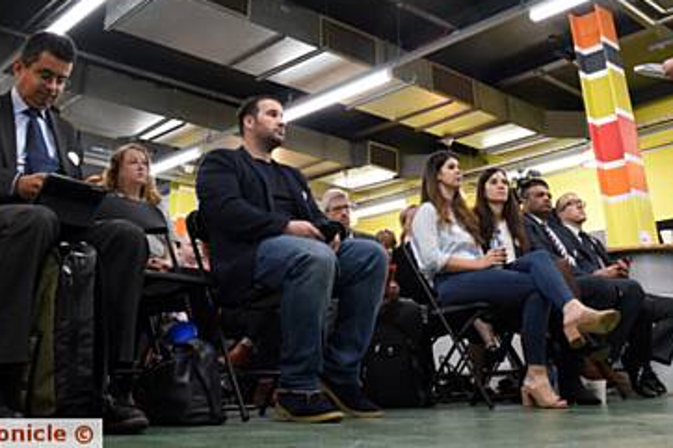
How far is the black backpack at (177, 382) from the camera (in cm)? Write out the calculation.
Endpoints: (139, 382), (221, 382)
Physical span: about 23.9 cm
Apparent span = 221 - 139 = 82 px
Focal length: about 680 px
Depth = focal length * physical span / apparent span = 680 * 23.9 / 82 = 198.2 cm
